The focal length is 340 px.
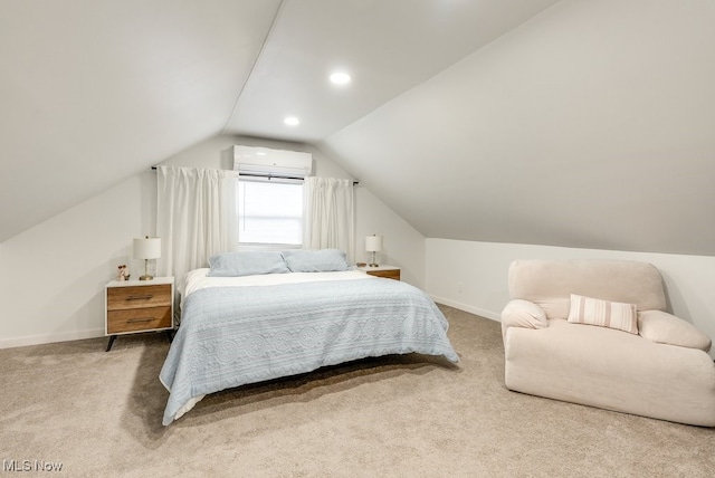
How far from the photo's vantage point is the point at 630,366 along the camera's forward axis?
212 centimetres

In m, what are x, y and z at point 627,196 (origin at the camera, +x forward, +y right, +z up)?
(2.50, 1.99, 0.32)

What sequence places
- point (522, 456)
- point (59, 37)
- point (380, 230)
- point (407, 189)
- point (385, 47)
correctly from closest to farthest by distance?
point (59, 37)
point (522, 456)
point (385, 47)
point (407, 189)
point (380, 230)

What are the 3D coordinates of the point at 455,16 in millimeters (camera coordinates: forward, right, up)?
(1743, 503, 1146)

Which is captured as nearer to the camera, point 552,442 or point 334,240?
point 552,442

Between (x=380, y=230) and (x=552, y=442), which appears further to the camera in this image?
(x=380, y=230)

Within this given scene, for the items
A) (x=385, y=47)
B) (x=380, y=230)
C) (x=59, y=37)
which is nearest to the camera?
(x=59, y=37)

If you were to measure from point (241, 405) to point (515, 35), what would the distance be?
9.11 ft

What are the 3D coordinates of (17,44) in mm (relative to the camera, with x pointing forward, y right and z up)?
(1068, -1072, 614)

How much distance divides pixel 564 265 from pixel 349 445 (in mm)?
2289

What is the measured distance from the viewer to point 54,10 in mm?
1022

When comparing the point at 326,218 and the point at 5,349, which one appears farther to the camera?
the point at 326,218

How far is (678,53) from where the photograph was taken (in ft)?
5.18

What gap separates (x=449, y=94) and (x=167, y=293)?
3108 mm

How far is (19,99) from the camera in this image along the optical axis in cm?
131

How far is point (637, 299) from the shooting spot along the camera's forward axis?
263 cm

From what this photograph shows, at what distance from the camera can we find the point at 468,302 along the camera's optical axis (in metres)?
4.59

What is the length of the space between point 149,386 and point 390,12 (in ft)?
9.43

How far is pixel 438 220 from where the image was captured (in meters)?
4.60

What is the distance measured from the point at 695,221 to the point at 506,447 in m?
2.06

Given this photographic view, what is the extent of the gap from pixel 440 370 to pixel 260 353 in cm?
146

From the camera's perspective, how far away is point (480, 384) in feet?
8.31

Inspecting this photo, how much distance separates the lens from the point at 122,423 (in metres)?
1.99
